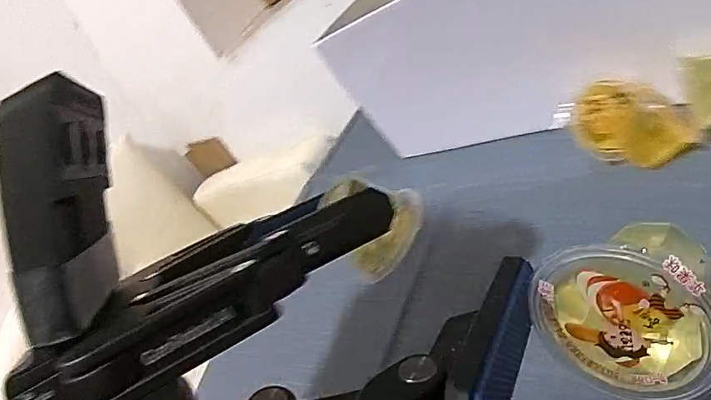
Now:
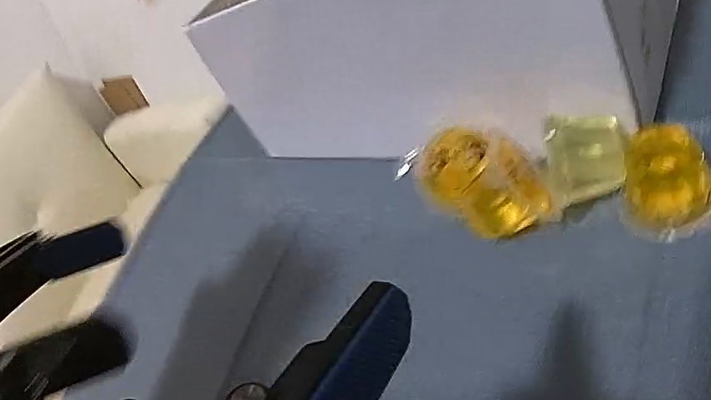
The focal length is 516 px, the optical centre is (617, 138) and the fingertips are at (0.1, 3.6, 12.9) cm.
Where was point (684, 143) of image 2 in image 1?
out of view
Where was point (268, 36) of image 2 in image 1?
[395, 42]
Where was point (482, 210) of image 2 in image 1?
[632, 146]
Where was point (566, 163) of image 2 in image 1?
[699, 94]
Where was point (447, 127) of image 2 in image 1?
[584, 90]
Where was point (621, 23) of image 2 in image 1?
out of view
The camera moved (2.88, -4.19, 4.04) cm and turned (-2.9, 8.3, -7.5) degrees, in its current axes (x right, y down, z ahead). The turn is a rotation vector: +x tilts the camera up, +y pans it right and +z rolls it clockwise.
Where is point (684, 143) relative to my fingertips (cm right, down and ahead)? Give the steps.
In image 1: out of view, so can't triangulate
Depth by eye ≈ 19.8 cm
Right of the camera = (x - centre x) × depth / focal length = (684 - 617) × 19.8 / 516 = 2.6 cm
Down from the camera = (y - centre y) × depth / focal length = (143 - 138) × 19.8 / 516 = 0.2 cm
Offset = (right, down, depth) - fingertips = (2.6, 0.2, 19.8) - (0.1, 3.6, 12.9) = (2.5, -3.4, 6.9) cm
Between the fingers? no
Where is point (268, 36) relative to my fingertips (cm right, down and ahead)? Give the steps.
In image 1: (395, 42)
Lens distortion: too large to triangulate
Depth by eye ≈ 22.4 cm
Right of the camera ≈ -18.6 cm
Down from the camera ≈ -5.4 cm
Offset = (right, down, depth) - fingertips = (-18.6, -5.4, 22.4) - (0.1, 3.6, 12.9) = (-18.7, -9.0, 9.5) cm
Between the fingers? no
